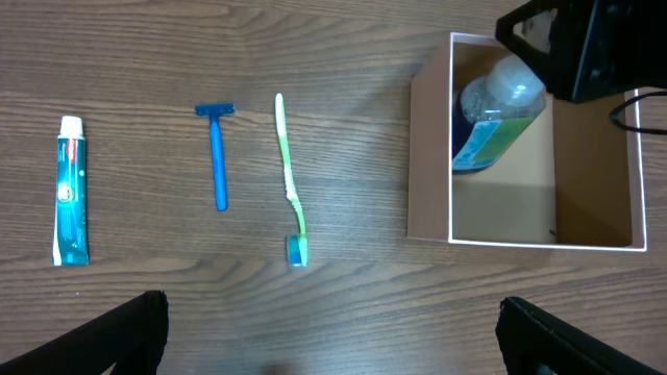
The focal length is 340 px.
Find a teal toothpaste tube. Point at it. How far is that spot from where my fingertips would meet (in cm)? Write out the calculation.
Where the fingertips would meet: at (331, 308), depth ≈ 9.5 cm
Teal toothpaste tube: at (70, 241), depth ≈ 32.6 cm
Forward = object depth - fingertip depth = 32.6 - 9.5 = 23.1 cm
Right of the fingertips ≈ -25.7 cm
Down from the fingertips ≈ 1.8 cm
Distance = √(forward² + right² + down²) = √(23.1² + (-25.7)² + 1.8²) = 34.6 cm
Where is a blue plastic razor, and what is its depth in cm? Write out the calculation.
Pixel: (214, 110)
Edges: (214, 104), (214, 196)
Size in pixels = 196 - 104 = 92 px
Actual size ≈ 9.8 cm
Distance from the camera = focal length · actual size / size in pixels = 340 · 9.8 / 92 = 36.2 cm
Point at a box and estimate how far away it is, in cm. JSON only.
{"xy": [554, 198], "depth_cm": 40.5}
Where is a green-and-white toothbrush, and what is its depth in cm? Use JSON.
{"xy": [297, 240], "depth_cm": 35.2}
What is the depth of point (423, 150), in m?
0.345
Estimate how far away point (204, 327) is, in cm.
34.2
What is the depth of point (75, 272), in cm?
33.3
